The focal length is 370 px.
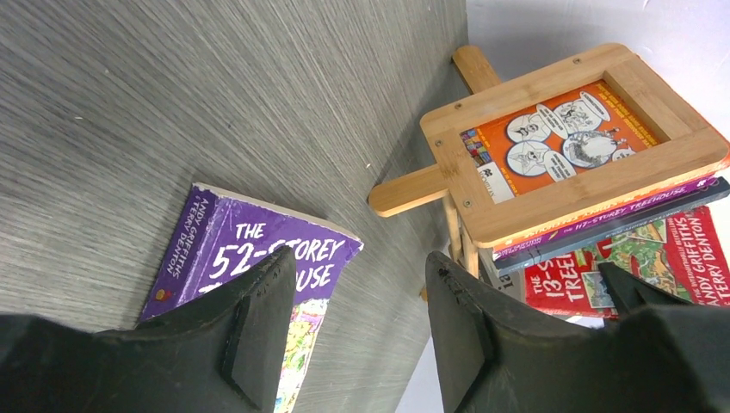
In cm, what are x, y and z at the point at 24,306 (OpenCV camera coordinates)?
(-12.6, 3.6, 13.6)

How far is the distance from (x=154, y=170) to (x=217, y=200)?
29 mm

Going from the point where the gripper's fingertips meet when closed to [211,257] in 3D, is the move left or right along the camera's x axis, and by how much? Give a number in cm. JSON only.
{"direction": "left", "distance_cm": 7.1}

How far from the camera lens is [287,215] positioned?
8.26 inches

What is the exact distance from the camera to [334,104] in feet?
0.83

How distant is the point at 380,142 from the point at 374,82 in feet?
0.19

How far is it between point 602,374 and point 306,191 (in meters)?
0.23

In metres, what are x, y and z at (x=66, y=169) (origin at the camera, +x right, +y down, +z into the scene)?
(-0.108, -0.014, 0.133)

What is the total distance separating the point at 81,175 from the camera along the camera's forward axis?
13.7cm

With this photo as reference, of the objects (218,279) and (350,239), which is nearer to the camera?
(218,279)

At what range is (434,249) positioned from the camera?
0.61m

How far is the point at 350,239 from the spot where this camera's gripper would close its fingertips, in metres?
0.12

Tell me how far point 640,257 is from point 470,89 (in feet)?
0.93

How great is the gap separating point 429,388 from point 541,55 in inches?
27.42

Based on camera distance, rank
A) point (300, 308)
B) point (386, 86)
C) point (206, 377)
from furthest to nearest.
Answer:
point (386, 86), point (300, 308), point (206, 377)

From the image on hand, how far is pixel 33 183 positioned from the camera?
0.412ft

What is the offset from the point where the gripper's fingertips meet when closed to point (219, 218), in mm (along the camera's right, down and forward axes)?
(-65, -13, 24)

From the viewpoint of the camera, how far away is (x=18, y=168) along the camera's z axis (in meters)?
0.12

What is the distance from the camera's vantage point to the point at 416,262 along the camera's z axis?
551 millimetres

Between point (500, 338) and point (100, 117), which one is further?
point (100, 117)

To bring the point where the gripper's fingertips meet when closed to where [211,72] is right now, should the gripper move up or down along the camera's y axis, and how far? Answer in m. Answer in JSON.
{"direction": "up", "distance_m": 0.079}

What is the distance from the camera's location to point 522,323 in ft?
0.23

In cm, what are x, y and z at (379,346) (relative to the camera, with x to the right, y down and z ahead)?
(2.1, 19.9, 53.8)

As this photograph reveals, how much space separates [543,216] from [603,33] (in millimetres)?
224

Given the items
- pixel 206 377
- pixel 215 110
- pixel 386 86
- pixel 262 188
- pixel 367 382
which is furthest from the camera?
pixel 367 382

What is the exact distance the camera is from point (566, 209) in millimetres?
288
